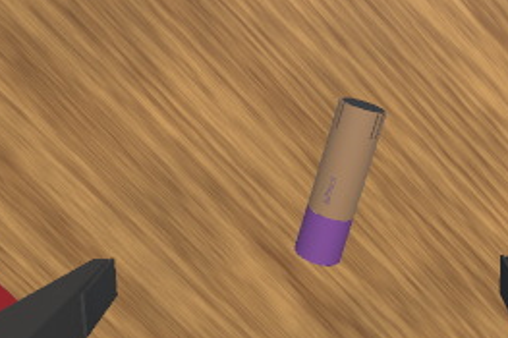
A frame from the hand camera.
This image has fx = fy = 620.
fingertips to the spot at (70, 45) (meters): 0.166
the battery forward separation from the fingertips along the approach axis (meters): 0.094
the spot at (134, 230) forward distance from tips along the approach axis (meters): 0.115
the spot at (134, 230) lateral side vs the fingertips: left
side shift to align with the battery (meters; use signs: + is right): +0.007
